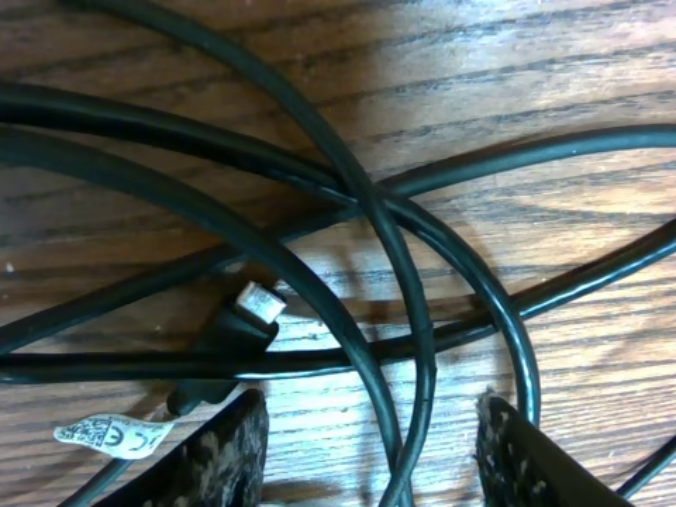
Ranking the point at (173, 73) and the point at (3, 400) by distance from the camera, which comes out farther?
The point at (3, 400) is farther.
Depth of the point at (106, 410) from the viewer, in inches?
About 4.0 in from the camera.
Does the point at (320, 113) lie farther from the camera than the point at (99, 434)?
no
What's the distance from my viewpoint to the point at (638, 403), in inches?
Its depth is about 4.5 in.
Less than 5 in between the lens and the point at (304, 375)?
yes
